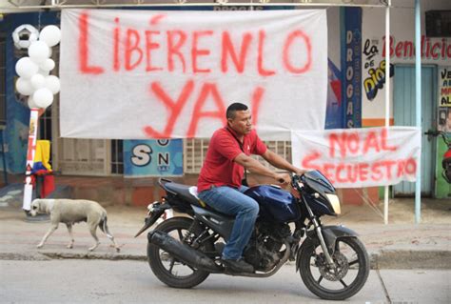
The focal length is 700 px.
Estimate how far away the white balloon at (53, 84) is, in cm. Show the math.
Endpoints: (53, 75), (53, 94)
True size ≈ 25.0 cm
Size in the image = 94 − 75 = 19 px
Depth = focal length × true size ÷ size in the image = 700 × 25.0 ÷ 19 = 921.1 cm
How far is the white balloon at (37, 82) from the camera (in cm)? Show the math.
Endpoints: (37, 73), (37, 89)
True size ≈ 20.4 cm
Size in the image = 89 − 73 = 16 px
Depth = focal length × true size ÷ size in the image = 700 × 20.4 ÷ 16 = 892.5 cm
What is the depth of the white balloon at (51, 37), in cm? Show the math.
Endpoints: (50, 24), (50, 47)
True size ≈ 28.2 cm
Size in the image = 47 − 24 = 23 px
Depth = focal length × true size ÷ size in the image = 700 × 28.2 ÷ 23 = 858.3 cm
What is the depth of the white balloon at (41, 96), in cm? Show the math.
Endpoints: (32, 98), (53, 98)
True size ≈ 27.3 cm
Size in the image = 53 − 32 = 21 px
Depth = focal length × true size ÷ size in the image = 700 × 27.3 ÷ 21 = 910.0 cm
